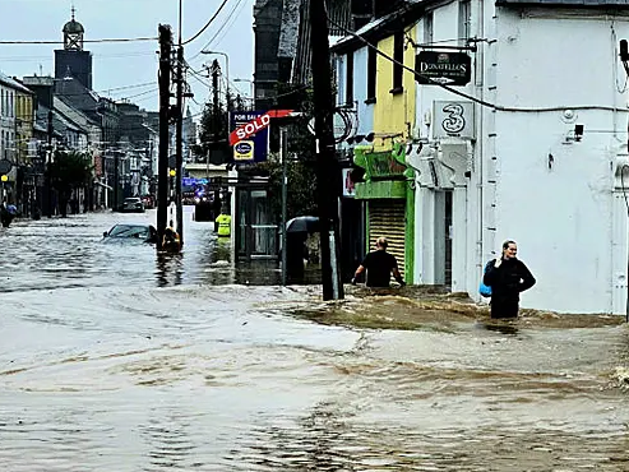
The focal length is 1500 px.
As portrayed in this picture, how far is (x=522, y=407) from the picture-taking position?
1275 cm

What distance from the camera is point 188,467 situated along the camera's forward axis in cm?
984

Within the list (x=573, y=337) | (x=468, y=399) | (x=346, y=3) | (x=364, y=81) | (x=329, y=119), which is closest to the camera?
(x=468, y=399)

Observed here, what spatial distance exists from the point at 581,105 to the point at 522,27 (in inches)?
63.9

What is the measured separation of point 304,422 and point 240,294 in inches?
611

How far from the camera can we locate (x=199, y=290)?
28354 mm

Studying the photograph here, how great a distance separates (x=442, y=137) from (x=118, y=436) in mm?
17563

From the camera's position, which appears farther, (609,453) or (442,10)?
(442,10)

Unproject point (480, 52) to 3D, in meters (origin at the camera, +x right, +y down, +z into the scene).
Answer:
(2.90, -3.20, 26.19)

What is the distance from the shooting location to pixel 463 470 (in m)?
9.74

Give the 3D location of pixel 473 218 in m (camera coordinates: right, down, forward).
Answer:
(2.84, -0.31, 26.72)

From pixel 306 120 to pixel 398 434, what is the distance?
2593cm

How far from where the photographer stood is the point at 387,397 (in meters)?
13.4

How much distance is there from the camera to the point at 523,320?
69.6 ft

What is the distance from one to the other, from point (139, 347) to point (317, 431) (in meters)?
6.42

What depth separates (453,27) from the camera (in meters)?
28.1

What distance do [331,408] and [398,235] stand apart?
2155 centimetres

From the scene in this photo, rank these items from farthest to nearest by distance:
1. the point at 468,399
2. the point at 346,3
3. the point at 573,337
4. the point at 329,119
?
the point at 346,3 → the point at 329,119 → the point at 573,337 → the point at 468,399

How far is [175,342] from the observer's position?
18.1 metres

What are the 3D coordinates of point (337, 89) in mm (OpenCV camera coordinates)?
(651, -4124, 42477)

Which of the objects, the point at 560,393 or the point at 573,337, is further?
the point at 573,337

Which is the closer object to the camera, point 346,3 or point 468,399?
point 468,399

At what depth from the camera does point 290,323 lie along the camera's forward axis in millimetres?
20120
